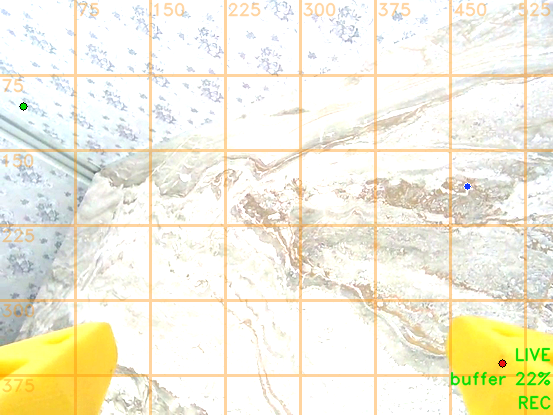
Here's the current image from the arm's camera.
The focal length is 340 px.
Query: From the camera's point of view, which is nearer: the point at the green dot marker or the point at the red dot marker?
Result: The point at the red dot marker
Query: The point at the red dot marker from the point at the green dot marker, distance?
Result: 809mm
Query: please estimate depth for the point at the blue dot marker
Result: 269mm
